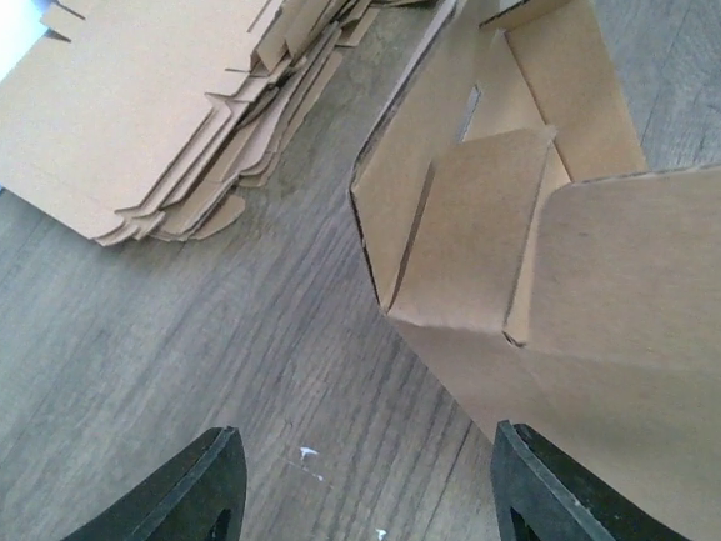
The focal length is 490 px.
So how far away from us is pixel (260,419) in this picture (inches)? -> 12.4
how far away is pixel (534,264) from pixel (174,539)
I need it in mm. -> 70
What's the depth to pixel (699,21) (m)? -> 0.374
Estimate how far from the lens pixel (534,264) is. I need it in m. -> 0.084
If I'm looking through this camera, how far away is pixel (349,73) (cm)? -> 45.3
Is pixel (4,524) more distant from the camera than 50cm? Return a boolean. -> false
